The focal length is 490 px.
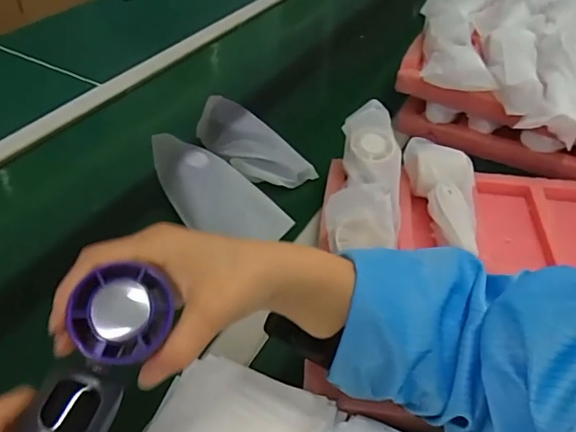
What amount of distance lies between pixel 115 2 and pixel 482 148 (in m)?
0.789

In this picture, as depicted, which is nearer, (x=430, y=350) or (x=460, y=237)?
(x=430, y=350)

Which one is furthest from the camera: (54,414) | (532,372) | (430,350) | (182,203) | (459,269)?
(182,203)

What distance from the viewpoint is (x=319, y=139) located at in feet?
4.723

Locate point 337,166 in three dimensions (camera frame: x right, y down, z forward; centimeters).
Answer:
(6.2, -6.2, 61.5)

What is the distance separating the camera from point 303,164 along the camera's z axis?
632 mm

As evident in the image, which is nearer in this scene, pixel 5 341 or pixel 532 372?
pixel 532 372

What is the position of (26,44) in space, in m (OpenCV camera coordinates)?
(-0.445, -0.293, 0.830)

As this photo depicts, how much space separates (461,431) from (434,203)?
25.5 centimetres

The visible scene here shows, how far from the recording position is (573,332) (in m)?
0.270

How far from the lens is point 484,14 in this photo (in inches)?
28.64

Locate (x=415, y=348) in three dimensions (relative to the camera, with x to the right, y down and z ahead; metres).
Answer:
(0.086, 0.089, 0.329)

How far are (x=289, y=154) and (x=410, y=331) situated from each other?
0.354 meters

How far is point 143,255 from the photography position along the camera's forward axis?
0.913 ft

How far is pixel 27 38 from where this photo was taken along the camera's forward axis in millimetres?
832

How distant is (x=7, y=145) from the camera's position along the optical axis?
609mm

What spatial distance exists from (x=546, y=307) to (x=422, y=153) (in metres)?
0.314

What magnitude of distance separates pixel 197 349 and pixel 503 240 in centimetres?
41.5

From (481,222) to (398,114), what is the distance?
0.690 ft

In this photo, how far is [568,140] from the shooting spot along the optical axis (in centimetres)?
59.2

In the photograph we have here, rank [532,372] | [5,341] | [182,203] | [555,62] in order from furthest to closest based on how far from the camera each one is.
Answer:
[555,62], [182,203], [5,341], [532,372]

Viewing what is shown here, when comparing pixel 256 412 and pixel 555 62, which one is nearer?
pixel 256 412

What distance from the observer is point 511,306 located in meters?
0.307
